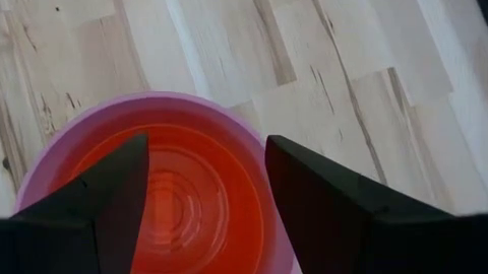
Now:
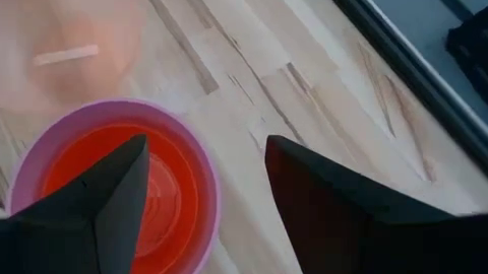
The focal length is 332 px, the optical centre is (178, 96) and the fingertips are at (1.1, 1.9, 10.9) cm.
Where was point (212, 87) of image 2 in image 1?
[288, 79]
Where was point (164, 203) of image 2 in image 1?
[206, 215]
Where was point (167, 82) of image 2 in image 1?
[231, 58]
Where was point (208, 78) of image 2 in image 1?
[286, 66]
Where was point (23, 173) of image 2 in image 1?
[45, 163]
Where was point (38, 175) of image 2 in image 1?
[58, 167]
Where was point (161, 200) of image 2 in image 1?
[203, 210]
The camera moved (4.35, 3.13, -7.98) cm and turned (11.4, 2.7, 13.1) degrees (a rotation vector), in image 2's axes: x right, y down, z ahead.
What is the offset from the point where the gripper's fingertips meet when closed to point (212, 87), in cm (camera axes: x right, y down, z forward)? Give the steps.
Same point in image 1: (288, 79)
Lens distortion: small
Without the rotation = (288, 79) rotated by (-11.4, -2.7, -13.1) degrees = (272, 122)
Shift in x = 272 - 212 = 60 px
Pixels from centre = 272 - 178 = 94 px
Depth = (focal length * move right - pixels from centre * move ahead) / shift = (332 * 4.35 - 94 * (-7.98)) / 60 = (1444.2 - (-750.12)) / 60 = 2194.32 / 60 = 36.6 cm
Right of the camera = (x - centre x) * depth / focal length = (212 - 178) * 36.6 / 332 = 3.7 cm
Down from the camera = (y - centre y) * depth / focal length = (87 - 96) * 36.6 / 332 = -1.0 cm
Offset = (right, down, depth) - fingertips = (3.7, -1.0, 36.6) - (1.1, 1.9, 10.9) = (2.6, -2.9, 25.7) cm
Between the fingers? no
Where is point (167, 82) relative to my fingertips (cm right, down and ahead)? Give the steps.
Same point in image 1: (231, 58)
Lens distortion: small
Without the rotation = (231, 58) rotated by (-11.4, -2.7, -13.1) degrees = (213, 115)
Shift in x = 213 - 167 = 46 px
Pixels from centre = 213 - 178 = 35 px
Depth = (focal length * move right - pixels from centre * move ahead) / shift = (332 * 4.35 - 35 * (-7.98)) / 46 = (1444.2 - (-279.3)) / 46 = 1723.5 / 46 = 37.5 cm
Right of the camera = (x - centre x) * depth / focal length = (167 - 178) * 37.5 / 332 = -1.2 cm
Down from the camera = (y - centre y) * depth / focal length = (82 - 96) * 37.5 / 332 = -1.6 cm
Offset = (right, down, depth) - fingertips = (-1.2, -1.6, 37.5) - (1.1, 1.9, 10.9) = (-2.3, -3.5, 26.6) cm
Between the fingers? no
